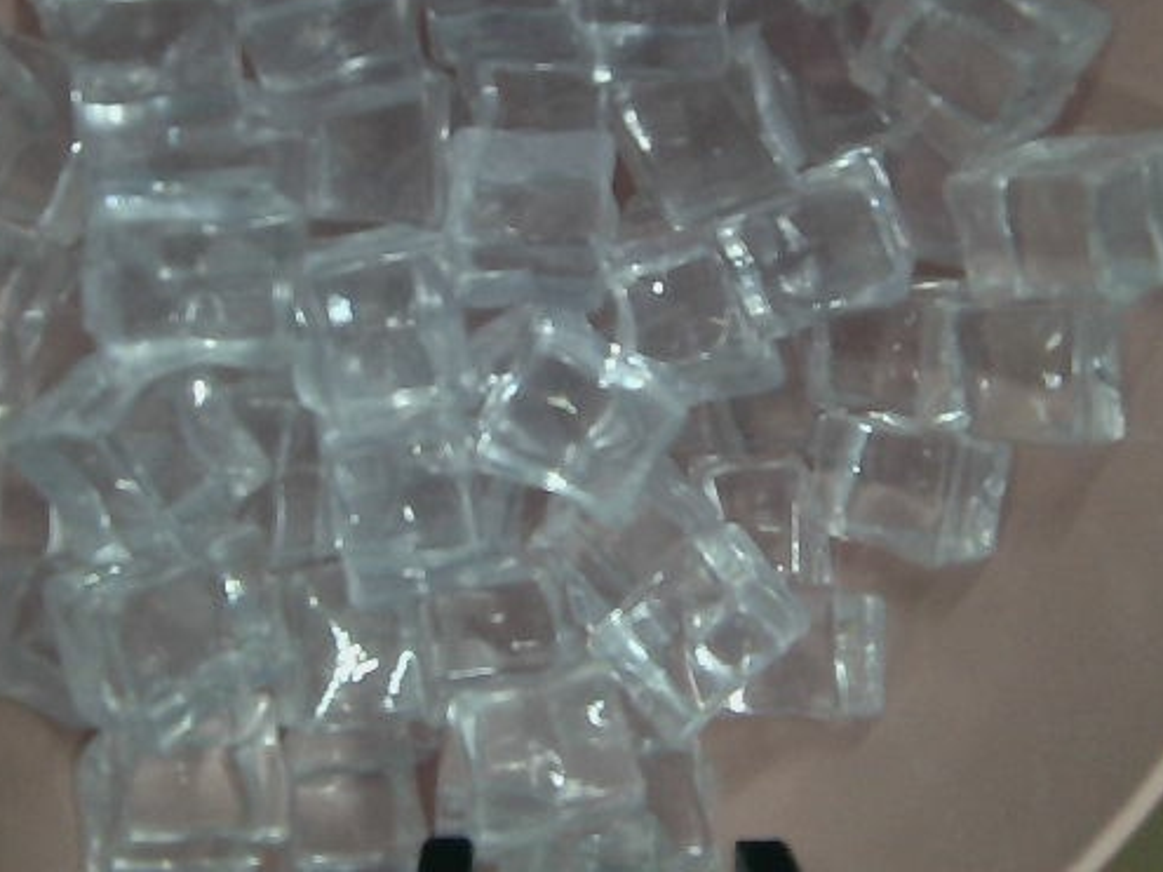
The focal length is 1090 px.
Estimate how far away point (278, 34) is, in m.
0.139
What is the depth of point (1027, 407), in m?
0.157
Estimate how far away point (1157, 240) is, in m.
0.144
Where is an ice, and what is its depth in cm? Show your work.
Position in the image: (1070, 215)
Edge pixels: (1072, 136), (1083, 295)
Size in pixels = √((1083 − 1072)² + (295 − 136)²) = 159 px
Real size ≈ 2.2 cm
Depth = focal length × real size ÷ size in pixels = 1090 × 2.2 ÷ 159 = 15.1 cm
